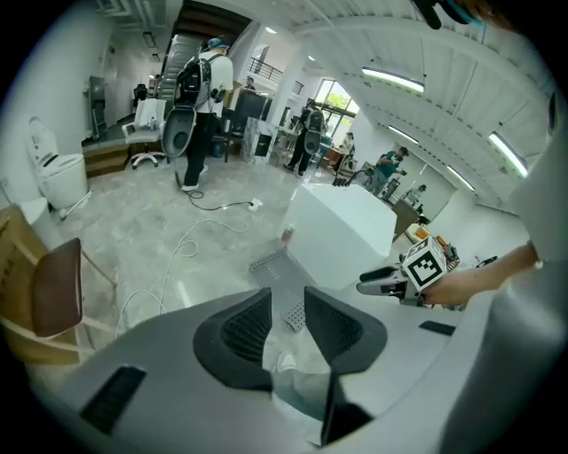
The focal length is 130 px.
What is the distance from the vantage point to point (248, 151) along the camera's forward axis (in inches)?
89.03

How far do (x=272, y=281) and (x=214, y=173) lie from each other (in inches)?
63.90

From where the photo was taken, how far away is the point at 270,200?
1.678m

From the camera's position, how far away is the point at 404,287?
205mm

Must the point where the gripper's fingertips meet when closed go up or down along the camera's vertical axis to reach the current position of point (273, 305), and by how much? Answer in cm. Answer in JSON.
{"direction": "down", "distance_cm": 49.2}

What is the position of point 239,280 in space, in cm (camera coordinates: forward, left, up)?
(84.5, 32.0, -38.8)

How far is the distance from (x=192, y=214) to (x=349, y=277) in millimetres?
1381

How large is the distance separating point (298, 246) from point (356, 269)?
0.484 metres

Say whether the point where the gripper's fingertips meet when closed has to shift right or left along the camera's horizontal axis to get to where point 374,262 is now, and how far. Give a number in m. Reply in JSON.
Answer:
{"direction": "right", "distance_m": 0.512}

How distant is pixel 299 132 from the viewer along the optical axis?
252.9cm

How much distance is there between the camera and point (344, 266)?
0.842 m

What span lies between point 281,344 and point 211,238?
0.908 meters

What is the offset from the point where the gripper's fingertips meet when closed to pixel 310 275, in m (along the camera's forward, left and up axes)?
(0.977, -0.198, -0.385)

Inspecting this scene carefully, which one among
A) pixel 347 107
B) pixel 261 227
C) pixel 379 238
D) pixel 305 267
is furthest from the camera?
pixel 347 107

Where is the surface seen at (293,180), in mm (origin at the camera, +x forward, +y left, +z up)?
(2495, -139, 843)

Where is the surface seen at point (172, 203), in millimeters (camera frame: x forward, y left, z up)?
(1046, 1085, 197)

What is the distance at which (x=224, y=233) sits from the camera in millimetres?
1071

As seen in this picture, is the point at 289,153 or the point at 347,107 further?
the point at 347,107

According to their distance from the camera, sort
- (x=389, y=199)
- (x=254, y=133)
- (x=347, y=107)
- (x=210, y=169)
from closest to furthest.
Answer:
1. (x=210, y=169)
2. (x=254, y=133)
3. (x=347, y=107)
4. (x=389, y=199)

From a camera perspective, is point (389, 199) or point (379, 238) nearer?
point (379, 238)

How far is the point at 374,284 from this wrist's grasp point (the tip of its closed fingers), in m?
0.252

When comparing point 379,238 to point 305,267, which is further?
point 305,267

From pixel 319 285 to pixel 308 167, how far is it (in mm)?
3388

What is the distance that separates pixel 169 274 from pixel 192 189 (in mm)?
967

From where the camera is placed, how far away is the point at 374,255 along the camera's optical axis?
68.5 centimetres

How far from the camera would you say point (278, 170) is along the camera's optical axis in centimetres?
258.5

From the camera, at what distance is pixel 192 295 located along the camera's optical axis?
65.1 cm
